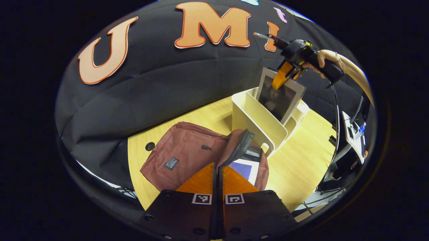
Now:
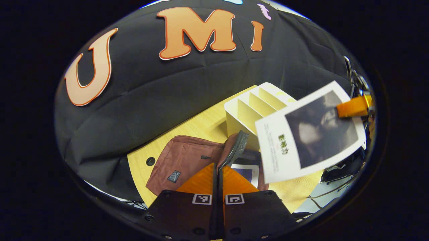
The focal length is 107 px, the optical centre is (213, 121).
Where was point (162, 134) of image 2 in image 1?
[166, 120]
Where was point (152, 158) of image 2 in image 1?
[152, 143]
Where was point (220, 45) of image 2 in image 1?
[234, 40]
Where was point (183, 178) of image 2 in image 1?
[180, 166]
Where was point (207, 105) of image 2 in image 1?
[215, 97]
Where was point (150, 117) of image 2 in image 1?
[157, 103]
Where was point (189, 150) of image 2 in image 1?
[191, 138]
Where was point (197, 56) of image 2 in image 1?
[211, 48]
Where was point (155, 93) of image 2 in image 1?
[165, 78]
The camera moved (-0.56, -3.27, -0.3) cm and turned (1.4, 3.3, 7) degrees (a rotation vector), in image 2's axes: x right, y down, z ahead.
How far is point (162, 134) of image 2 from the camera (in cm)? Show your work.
Match in image 1: (166, 120)
Lens distortion: too large to triangulate
Depth by eye ≈ 53.4 cm
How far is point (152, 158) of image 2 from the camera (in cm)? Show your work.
Match in image 1: (152, 143)
Lens distortion: too large to triangulate
Depth by eye ≈ 43.0 cm
